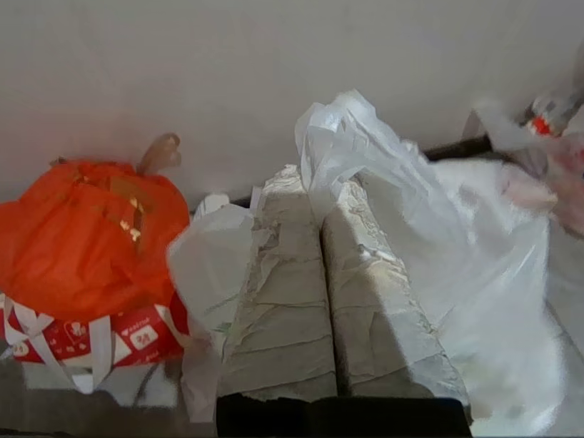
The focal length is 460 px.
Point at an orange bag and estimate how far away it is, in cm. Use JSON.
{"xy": [71, 242], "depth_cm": 50.2}
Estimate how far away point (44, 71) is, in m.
0.502
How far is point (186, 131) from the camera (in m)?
0.640
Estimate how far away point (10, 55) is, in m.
0.475
